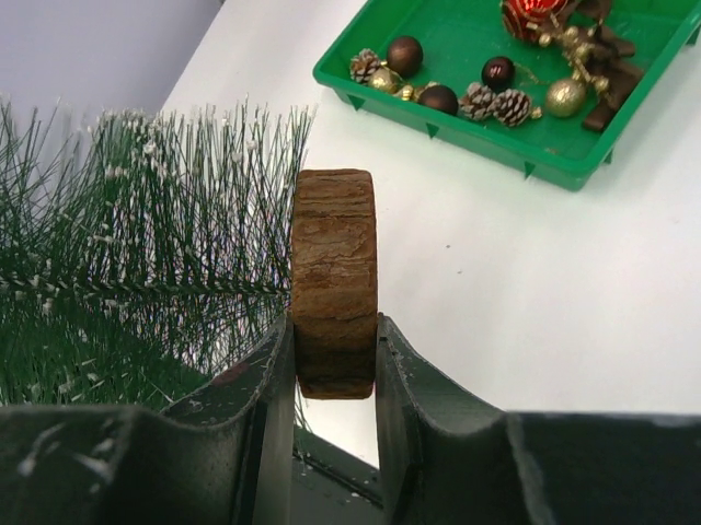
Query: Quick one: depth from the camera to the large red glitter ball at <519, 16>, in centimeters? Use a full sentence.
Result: The distance between the lens and the large red glitter ball at <519, 16> is 45.9 centimetres.
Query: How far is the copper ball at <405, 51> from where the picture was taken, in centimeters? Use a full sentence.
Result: The copper ball at <405, 51> is at a depth of 53.1 centimetres.
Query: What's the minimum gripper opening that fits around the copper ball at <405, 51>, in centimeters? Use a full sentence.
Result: For the copper ball at <405, 51>, the width is 4.8 centimetres.
